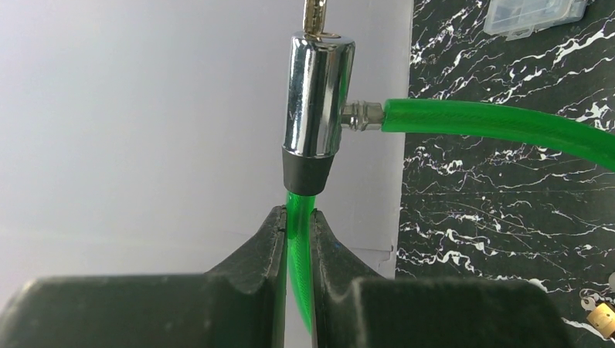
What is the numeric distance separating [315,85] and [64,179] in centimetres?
71.2

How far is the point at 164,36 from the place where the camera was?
0.696 m

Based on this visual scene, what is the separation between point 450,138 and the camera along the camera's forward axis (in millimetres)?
660

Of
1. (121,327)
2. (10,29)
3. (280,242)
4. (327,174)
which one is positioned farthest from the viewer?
(10,29)

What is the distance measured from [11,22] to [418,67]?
33.47 inches

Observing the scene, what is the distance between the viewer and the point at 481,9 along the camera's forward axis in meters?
0.622

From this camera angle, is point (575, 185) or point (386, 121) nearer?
point (386, 121)

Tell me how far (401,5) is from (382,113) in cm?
89.7

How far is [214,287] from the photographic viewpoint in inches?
1.31

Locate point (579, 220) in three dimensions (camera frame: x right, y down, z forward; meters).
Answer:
(0.335, 0.057, 0.411)

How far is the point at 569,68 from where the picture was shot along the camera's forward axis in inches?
17.63

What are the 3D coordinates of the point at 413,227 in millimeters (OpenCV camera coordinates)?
(234, 118, 739)

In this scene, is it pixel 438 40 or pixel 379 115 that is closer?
pixel 379 115

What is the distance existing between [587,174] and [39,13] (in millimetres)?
944

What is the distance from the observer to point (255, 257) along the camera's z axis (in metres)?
0.088

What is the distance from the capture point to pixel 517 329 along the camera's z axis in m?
0.031

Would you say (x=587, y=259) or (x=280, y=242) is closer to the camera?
(x=280, y=242)

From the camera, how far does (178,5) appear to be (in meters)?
0.708

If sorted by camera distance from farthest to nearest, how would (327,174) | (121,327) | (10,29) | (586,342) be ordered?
(10,29) → (586,342) → (327,174) → (121,327)

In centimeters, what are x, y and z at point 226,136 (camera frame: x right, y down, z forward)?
(-17.5, -8.0, 72.1)

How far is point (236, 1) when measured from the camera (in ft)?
2.442

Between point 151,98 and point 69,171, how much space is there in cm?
21.2

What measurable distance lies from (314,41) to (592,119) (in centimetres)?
46.8
